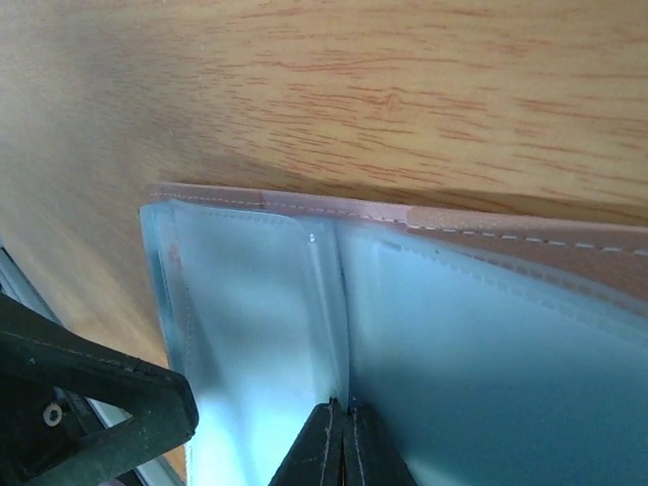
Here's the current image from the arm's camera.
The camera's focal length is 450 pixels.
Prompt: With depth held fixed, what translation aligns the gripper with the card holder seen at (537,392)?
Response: Right 2.7 cm, up 3.0 cm

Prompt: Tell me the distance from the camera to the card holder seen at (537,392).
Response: Around 6.2 cm

